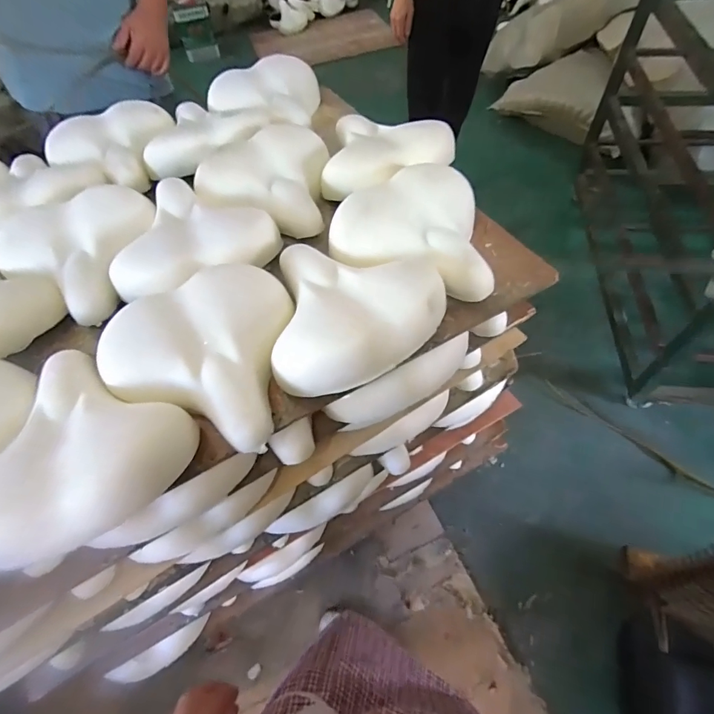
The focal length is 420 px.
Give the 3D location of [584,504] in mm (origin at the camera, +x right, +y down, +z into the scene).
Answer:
(685, 444, 1274)

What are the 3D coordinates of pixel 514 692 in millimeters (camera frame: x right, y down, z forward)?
(381, 813, 1024)

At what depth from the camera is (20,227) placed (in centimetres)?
67.4

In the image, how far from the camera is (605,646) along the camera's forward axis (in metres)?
1.044

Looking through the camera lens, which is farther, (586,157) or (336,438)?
(586,157)

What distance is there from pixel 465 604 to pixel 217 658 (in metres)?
0.668

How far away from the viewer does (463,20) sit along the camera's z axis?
140.5 cm

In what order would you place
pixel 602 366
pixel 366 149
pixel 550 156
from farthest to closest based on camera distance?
1. pixel 550 156
2. pixel 602 366
3. pixel 366 149

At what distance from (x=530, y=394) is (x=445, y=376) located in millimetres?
943

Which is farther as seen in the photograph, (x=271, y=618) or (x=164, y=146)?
(x=271, y=618)

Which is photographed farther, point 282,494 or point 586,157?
point 586,157

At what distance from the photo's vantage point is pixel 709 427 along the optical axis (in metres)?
1.250

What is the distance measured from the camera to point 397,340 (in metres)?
0.503

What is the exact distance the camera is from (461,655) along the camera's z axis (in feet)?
3.550

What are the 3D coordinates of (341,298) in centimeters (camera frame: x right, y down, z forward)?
(-2.0, -7.5, 53.4)

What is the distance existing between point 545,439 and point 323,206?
106.1 centimetres

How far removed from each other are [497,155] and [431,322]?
7.852 ft

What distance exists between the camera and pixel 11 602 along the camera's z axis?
1.692 feet

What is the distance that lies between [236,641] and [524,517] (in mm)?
870

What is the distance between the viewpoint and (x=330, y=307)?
52.8 cm

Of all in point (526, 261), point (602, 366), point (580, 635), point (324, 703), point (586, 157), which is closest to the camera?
point (324, 703)

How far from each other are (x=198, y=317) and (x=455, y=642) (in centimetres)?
108.0

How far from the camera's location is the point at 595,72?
1996 mm
